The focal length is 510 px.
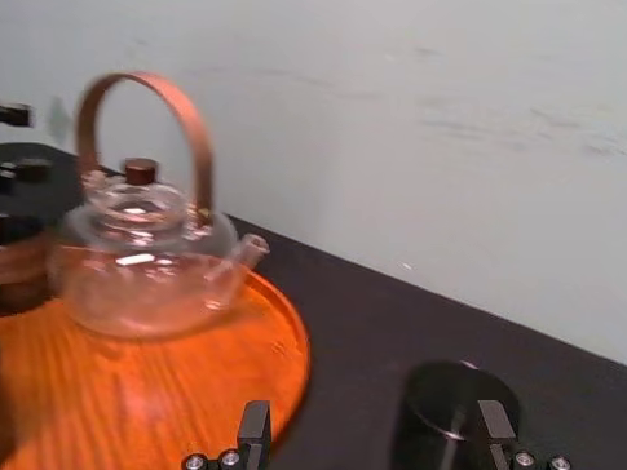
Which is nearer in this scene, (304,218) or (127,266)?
(127,266)

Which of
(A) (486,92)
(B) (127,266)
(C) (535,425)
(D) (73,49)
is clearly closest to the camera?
(C) (535,425)

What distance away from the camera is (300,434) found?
31.7cm

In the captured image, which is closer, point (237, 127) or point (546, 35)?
point (546, 35)

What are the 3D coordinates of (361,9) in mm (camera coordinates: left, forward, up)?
(-45, 484, 210)

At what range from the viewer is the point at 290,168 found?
590mm

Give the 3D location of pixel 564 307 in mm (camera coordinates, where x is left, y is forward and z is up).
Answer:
(-226, 438, -66)

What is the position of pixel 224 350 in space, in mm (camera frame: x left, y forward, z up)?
(67, 388, -88)

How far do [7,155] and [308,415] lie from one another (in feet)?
2.394

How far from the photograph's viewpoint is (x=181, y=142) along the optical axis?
2.279 feet

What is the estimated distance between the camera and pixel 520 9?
1.304ft

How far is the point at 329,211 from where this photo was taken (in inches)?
22.53

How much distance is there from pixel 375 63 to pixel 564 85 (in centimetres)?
17.5

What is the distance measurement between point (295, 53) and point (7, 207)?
1.267ft

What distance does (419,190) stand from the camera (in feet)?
1.627

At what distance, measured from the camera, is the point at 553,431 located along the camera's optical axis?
32.7cm

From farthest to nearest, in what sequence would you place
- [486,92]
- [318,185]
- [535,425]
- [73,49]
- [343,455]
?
[73,49] → [318,185] → [486,92] → [535,425] → [343,455]

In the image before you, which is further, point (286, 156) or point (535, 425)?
point (286, 156)

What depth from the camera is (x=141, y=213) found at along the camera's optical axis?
0.383 meters

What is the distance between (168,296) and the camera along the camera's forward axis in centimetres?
37.5

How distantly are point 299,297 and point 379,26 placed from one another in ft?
0.862

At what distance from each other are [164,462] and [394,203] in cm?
32.8

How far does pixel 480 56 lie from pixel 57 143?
733mm
